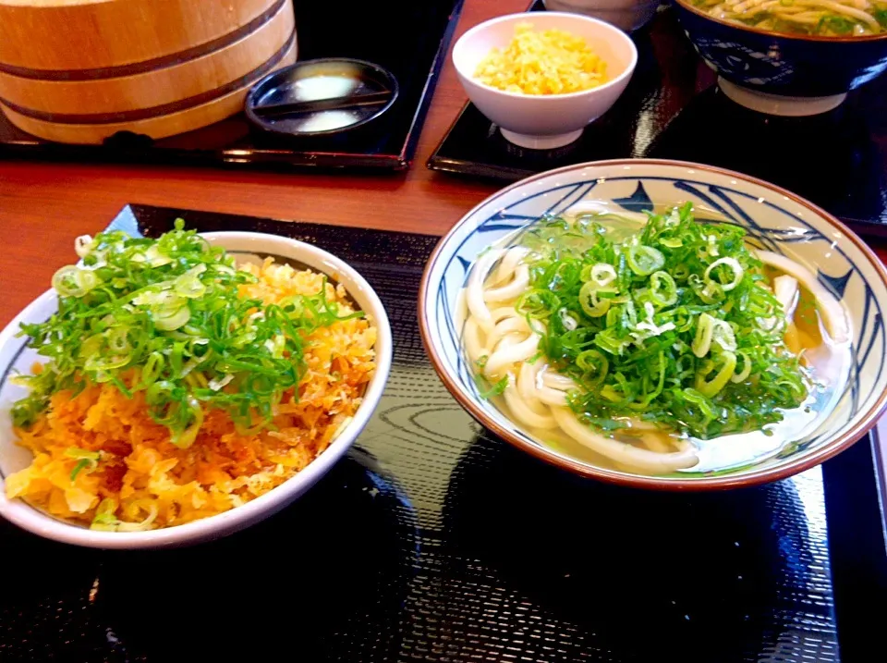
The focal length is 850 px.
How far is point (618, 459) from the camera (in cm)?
31.7
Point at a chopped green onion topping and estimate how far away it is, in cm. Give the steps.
Location: (662, 324)
Opposite edges: (524, 243), (804, 396)
Size in pixels = sqrt((804 - 524)^2 + (396 - 243)^2) = 319 px
True size ≈ 12.5 cm
Depth = focal length * true size / size in pixels = 850 * 12.5 / 319 = 33.3 cm
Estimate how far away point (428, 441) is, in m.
0.357
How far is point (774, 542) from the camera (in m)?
0.323
